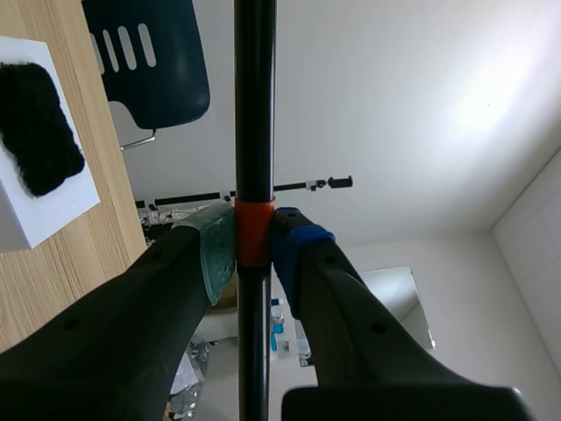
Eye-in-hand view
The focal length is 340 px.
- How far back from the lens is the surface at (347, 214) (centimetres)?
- Roughly 220.3 cm
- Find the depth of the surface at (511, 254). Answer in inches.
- Roughly 94.7 in
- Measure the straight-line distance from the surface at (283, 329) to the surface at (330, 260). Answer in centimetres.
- Roughly 255.0 cm
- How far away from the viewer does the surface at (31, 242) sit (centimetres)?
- Roughly 25.5 cm
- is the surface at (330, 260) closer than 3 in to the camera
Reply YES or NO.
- NO
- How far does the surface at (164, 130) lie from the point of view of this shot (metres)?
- Roughly 1.460 m
